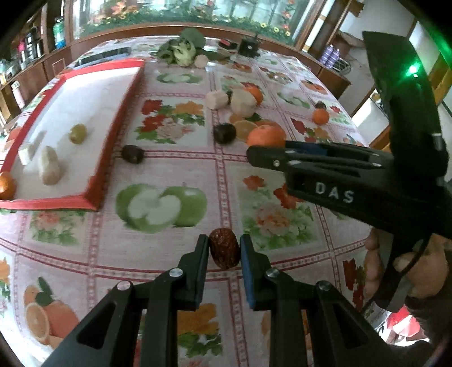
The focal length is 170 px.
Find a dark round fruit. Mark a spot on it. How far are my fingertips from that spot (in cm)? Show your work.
Where the fingertips would meet: at (223, 239), depth ≈ 13.1 cm
Dark round fruit: at (225, 133), depth ≈ 18.8 cm
Ahead = object depth - fingertip depth = 18.8 - 13.1 = 5.7 cm
Right of the fingertips ≈ 0.2 cm
Down from the fingertips ≈ -10.3 cm
Distance = sqrt(ahead^2 + right^2 + down^2) = sqrt(5.7^2 + 0.2^2 + (-10.3)^2) = 11.8 cm
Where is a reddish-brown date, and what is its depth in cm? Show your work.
Pixel: (224, 248)
Opposite edges: (217, 228), (231, 268)
Size in the image = sqrt((231 - 217)^2 + (268 - 228)^2) = 42 px
Physical size ≈ 2.9 cm
Depth = focal length * physical size / size in the image = 170 * 2.9 / 42 = 11.7 cm
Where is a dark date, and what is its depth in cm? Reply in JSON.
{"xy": [133, 154], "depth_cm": 15.3}
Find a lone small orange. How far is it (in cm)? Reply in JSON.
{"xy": [321, 116], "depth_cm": 27.2}
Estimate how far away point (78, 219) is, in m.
0.12
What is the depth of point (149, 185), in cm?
15.7
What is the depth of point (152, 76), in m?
0.25
